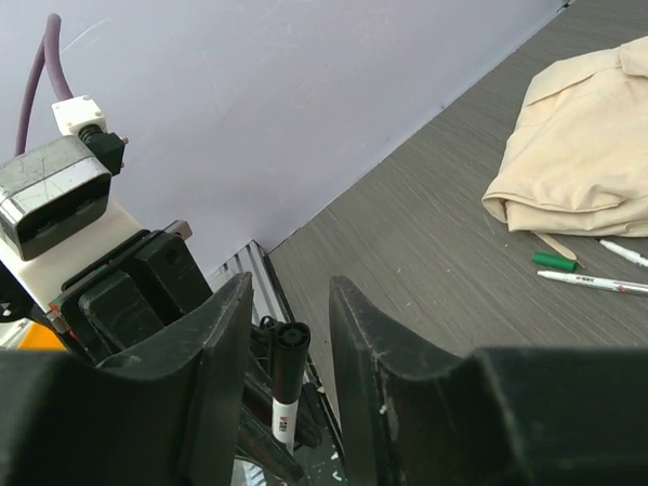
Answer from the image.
Q: Which image half, left or right, should the arm drop a lid in so it shares a side with the green stub?
Options: right | left
A: right
Q: If the gripper was sweeping rightward in the camera view to line up with the green stub and stopped now, which describes its error, stopped short or overshot?
Options: stopped short | overshot
A: stopped short
